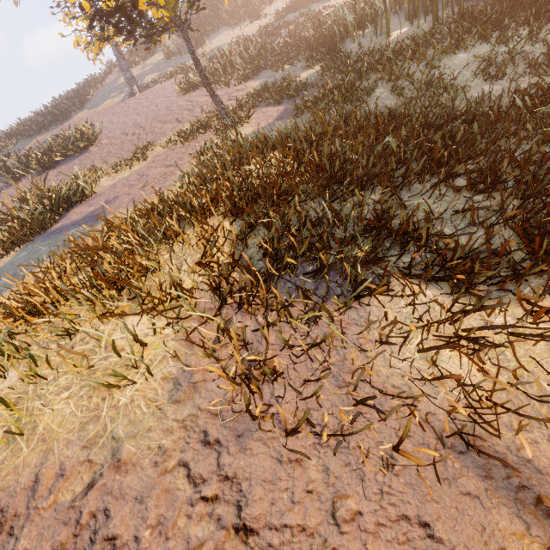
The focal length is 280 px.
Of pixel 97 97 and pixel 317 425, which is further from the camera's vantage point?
pixel 97 97

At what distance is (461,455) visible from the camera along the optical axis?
1894 millimetres

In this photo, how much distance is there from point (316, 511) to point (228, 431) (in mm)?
782

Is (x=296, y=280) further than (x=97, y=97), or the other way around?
(x=97, y=97)

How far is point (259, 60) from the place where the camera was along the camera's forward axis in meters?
12.0

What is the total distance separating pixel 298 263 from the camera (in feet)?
10.1

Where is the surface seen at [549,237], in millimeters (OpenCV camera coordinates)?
(2646, -360, 2650)

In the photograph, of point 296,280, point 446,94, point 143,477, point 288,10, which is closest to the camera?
point 143,477

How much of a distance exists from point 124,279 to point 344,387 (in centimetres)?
246

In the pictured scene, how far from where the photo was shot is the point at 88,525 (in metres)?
1.82

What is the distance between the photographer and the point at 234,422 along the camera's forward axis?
2.15 meters

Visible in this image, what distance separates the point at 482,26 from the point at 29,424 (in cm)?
1089

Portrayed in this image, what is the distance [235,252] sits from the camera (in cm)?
310

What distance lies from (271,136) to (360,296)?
5100 millimetres

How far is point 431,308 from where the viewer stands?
255 centimetres

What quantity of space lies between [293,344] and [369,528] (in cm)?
129

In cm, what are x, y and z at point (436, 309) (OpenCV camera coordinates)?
(152, 33, 257)

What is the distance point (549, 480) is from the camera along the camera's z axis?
1.77m

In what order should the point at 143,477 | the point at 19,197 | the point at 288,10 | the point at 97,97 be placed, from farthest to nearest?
the point at 97,97, the point at 288,10, the point at 19,197, the point at 143,477

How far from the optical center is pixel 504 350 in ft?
7.54

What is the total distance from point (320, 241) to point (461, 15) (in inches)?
349

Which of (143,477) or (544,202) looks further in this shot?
(544,202)

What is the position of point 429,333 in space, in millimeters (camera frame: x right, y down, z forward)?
(1367, 522, 2438)
